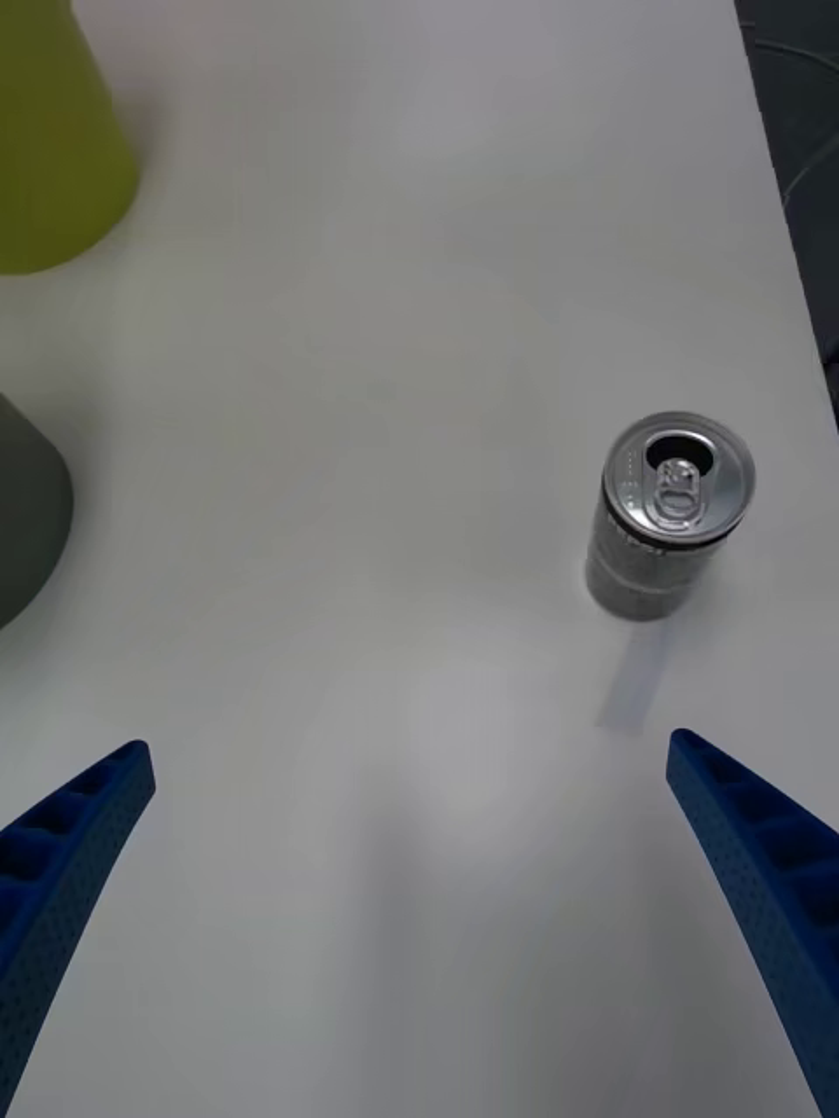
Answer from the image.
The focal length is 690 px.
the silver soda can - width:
4.8 centimeters
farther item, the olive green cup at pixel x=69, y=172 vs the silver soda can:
the olive green cup
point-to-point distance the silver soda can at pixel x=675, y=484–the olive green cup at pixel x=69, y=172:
44.2 centimeters
